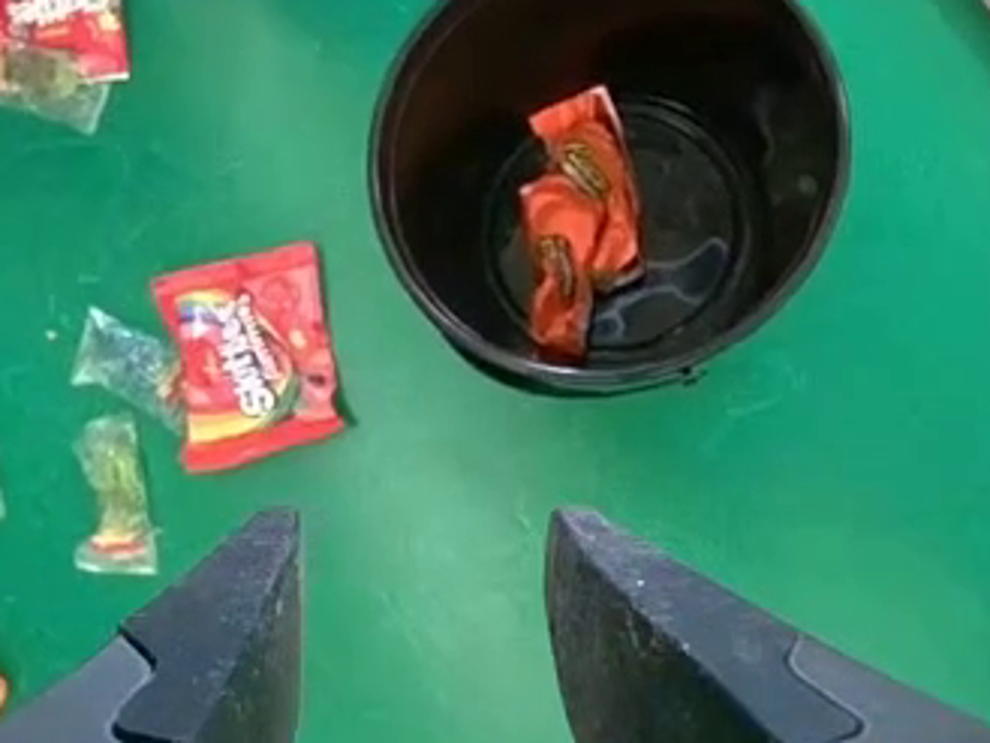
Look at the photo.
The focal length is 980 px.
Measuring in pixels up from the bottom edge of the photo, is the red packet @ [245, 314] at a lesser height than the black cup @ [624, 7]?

yes

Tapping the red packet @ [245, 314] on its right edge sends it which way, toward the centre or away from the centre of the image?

away from the centre

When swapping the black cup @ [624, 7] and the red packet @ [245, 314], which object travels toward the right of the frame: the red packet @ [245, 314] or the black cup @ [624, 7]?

the red packet

